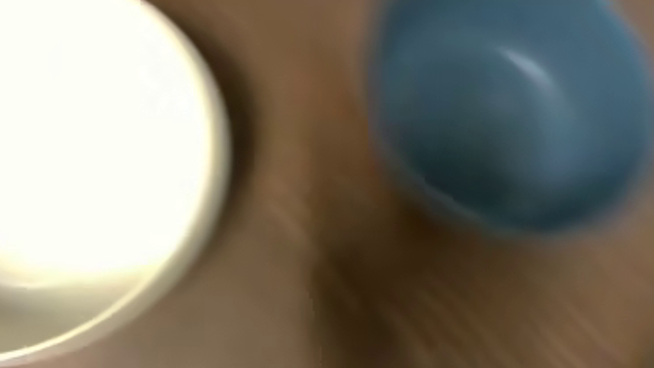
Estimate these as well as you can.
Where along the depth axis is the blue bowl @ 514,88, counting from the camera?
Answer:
36.5 cm
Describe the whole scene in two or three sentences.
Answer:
The photo is a blurry close-up of a brown, wood-like surface. A very bright white round object, possibly a bowl or dish, is cut off at the left edge, and a blue bowl-like container is at the upper right. No gripper fingers are clearly visible.
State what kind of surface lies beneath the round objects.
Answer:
A brown, wood-like surface.
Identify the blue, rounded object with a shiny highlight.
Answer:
It looks like a blue bowl or cup.
